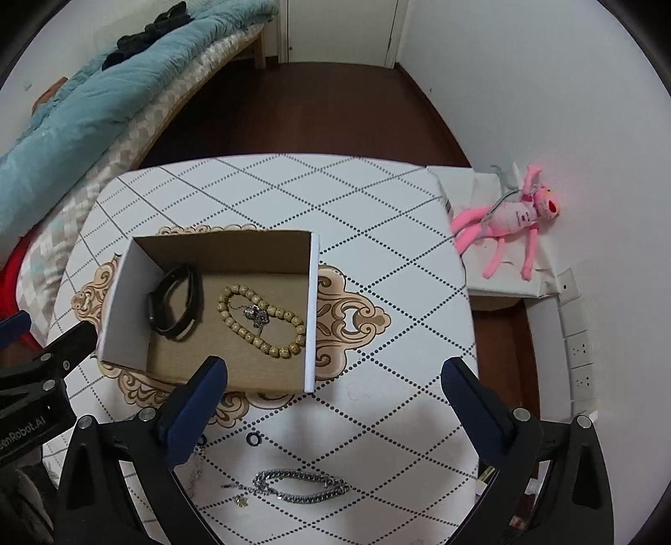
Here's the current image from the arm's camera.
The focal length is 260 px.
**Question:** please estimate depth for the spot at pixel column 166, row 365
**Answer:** Maybe 20.9 cm.

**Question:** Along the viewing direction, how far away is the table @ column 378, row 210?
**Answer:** That's 30.1 cm.

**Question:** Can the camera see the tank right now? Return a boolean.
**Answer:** False

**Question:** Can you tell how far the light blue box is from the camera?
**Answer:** This image doesn't seem to have a light blue box in it.

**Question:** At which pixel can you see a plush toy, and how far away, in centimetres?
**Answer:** column 508, row 218, 57.5 cm

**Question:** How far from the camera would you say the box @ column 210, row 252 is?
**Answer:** Maybe 21.7 cm.

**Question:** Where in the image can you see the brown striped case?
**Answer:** There isn't a brown striped case in this view.

